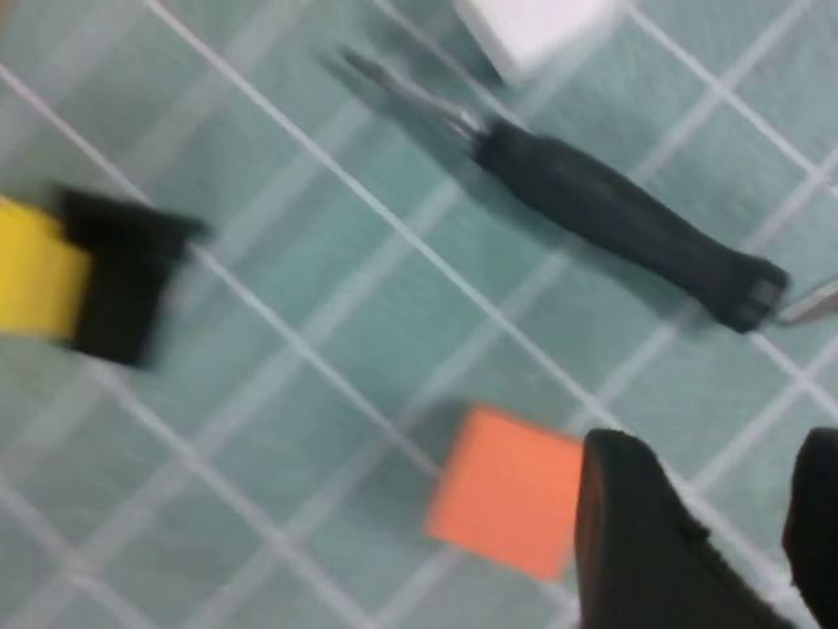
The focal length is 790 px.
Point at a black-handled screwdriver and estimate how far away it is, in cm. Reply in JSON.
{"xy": [629, 228], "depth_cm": 23.6}
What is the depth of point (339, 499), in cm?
27.1
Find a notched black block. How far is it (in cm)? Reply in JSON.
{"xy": [125, 277], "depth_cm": 26.0}
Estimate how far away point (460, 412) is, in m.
0.265
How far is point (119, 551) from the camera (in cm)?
27.5
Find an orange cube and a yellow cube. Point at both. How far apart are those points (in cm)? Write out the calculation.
Orange cube: pixel (506, 493), depth ≈ 22.8 cm
Yellow cube: pixel (32, 282), depth ≈ 24.9 cm
Offset across the image ≈ 15.8 cm
Depth offset = 24.9 - 22.8 = 2.1 cm
Total distance = sqrt(offset across the image^2 + depth offset^2) = sqrt(15.8^2 + 2.1^2) = 15.9 cm
